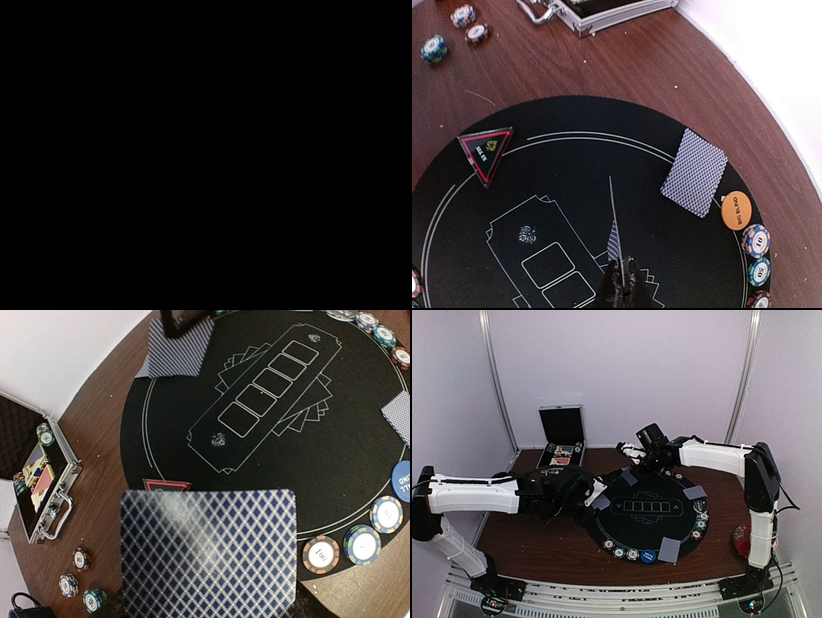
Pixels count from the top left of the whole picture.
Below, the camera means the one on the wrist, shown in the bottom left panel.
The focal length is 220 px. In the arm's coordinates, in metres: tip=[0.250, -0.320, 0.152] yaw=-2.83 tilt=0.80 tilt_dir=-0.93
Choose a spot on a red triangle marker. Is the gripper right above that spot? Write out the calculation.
Red triangle marker: at (167, 485)
Going straight down, the gripper lands at: (213, 582)
Error right in the image ≈ -0.104 m
Error up in the image ≈ 0.088 m
Image right, in the arm's axes = (cos(yaw), sin(yaw)) = (cos(-2.83), sin(-2.83)) = (-0.952, -0.307)
Image up, in the arm's axes = (-sin(yaw), cos(yaw)) = (0.307, -0.952)
Move = error right × image right + error up × image up = -0.104 × (-0.952, -0.307) + 0.088 × (0.307, -0.952) = (0.126, -0.052) m
Target = tip + move = (0.250, -0.320) + (0.126, -0.052) = (0.376, -0.372) m
Distance to move = √(0.126² + (-0.052)²) = 0.136 m
Lined up (within 0.02 m)? 0.136 ≥ 0.02, so no
